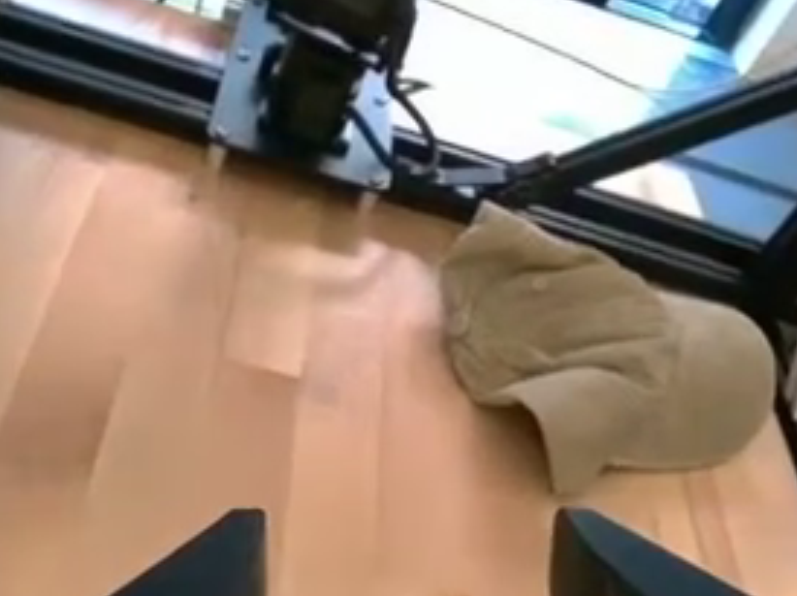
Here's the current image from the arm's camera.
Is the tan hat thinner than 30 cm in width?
yes

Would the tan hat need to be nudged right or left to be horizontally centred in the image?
left

